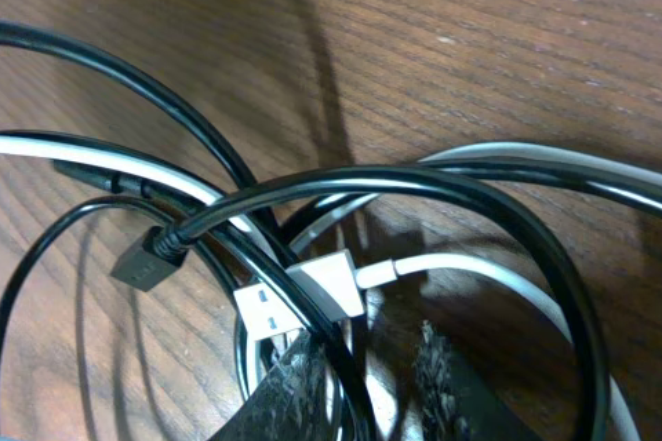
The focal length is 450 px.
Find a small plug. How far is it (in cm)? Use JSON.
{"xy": [149, 262], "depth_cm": 9.9}
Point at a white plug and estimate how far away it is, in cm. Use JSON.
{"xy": [322, 276], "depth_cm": 9.1}
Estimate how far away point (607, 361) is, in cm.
7.3
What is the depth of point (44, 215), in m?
0.173
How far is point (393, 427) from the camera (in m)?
0.104
